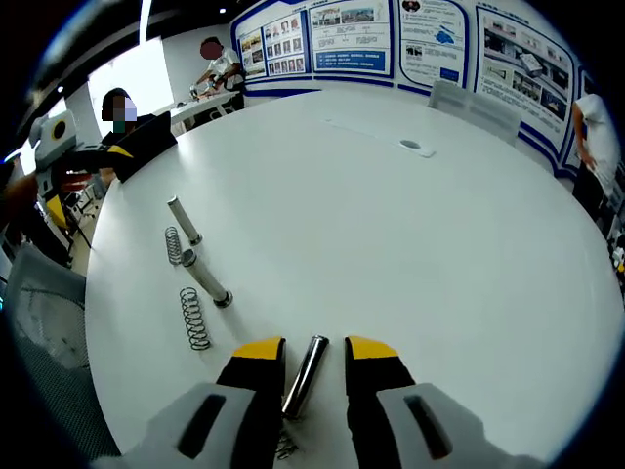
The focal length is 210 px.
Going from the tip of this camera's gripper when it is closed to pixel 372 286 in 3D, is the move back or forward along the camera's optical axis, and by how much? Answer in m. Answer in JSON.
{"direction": "forward", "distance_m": 0.027}

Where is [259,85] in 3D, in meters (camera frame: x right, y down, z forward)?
(-1.094, -3.028, 3.029)

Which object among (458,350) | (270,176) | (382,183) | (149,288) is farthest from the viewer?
(270,176)

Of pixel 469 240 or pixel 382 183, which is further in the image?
pixel 382 183

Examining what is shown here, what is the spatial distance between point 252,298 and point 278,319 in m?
0.028

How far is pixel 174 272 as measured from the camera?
17.0 centimetres

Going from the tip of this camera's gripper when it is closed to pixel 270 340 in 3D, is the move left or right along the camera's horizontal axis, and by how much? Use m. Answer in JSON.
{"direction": "left", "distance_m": 0.029}

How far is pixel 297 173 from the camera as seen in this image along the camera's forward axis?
0.880 ft

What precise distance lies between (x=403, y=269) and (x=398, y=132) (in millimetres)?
358

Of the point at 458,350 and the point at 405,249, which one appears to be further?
the point at 405,249

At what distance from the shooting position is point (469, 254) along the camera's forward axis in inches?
6.44

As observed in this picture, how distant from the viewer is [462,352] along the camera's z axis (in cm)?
10.7

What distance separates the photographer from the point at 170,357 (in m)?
0.115

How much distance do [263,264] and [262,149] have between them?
259 millimetres

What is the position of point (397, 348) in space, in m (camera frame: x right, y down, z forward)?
(0.056, 0.072, 0.119)

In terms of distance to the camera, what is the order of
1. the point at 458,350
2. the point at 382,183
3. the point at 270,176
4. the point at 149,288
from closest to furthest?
the point at 458,350 → the point at 149,288 → the point at 382,183 → the point at 270,176

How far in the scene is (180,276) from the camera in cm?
16.7

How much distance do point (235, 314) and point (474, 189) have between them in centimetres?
34.3

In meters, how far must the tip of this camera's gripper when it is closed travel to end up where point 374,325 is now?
0.038

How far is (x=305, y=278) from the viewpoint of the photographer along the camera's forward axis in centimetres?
16.1

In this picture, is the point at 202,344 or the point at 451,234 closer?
the point at 202,344

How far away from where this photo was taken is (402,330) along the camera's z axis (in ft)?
0.417

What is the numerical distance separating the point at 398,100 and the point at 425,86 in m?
1.253

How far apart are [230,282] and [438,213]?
22.6cm

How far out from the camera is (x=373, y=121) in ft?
1.415

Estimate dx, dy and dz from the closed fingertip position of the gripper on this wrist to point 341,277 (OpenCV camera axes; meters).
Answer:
(0.016, -0.034, 0.035)

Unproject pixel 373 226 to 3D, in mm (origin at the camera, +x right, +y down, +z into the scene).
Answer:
(56, -16, 195)
